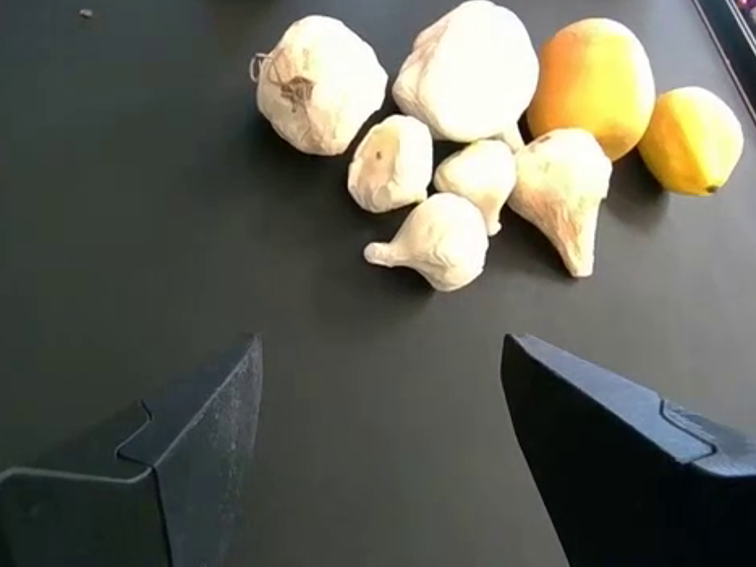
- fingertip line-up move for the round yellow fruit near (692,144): right 18 centimeters, up 2 centimeters
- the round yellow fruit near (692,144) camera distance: 29 centimeters
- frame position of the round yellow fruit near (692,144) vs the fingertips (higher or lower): higher
